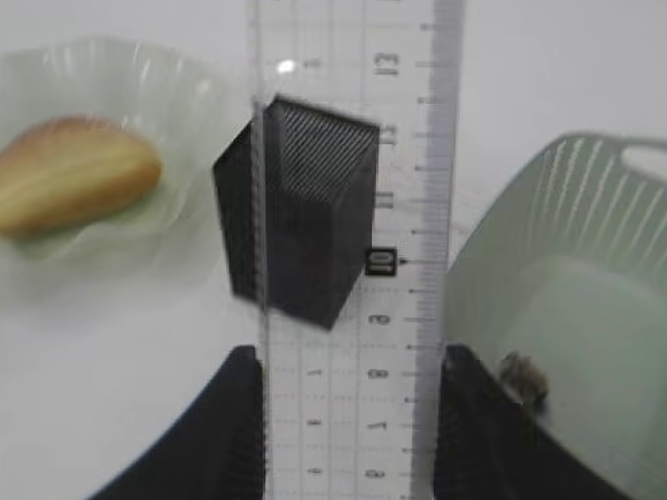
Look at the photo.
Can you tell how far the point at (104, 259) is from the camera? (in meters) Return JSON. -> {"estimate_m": 0.452}
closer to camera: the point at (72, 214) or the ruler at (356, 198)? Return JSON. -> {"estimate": "ruler at (356, 198)"}
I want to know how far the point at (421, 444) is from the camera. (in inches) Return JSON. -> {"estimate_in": 4.4}
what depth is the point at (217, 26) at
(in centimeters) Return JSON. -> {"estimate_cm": 63.3}
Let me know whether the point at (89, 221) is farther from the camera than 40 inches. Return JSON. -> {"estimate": false}
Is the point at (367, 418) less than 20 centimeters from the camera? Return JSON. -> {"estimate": true}
